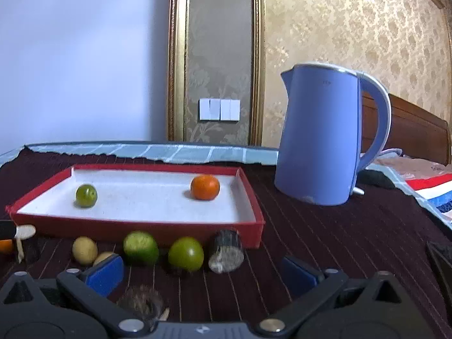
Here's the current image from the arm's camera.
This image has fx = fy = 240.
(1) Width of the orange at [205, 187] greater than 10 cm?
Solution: No.
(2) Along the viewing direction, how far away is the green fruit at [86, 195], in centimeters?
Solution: 31.9
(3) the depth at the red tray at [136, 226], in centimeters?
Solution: 23.8
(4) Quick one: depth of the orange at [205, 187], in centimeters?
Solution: 34.9
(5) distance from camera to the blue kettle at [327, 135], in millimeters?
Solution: 331
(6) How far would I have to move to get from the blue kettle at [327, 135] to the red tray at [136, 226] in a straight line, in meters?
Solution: 0.306
